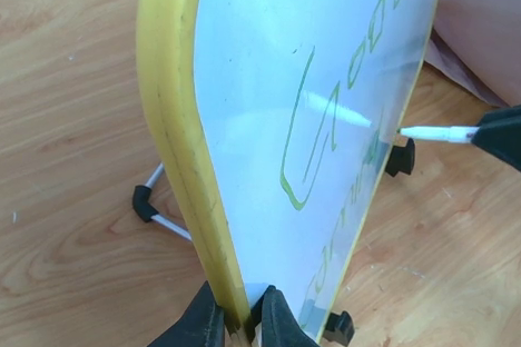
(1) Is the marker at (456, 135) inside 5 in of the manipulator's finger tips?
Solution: no
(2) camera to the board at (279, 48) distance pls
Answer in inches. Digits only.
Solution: 4.0
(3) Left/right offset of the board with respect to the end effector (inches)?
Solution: 0.3 to the right
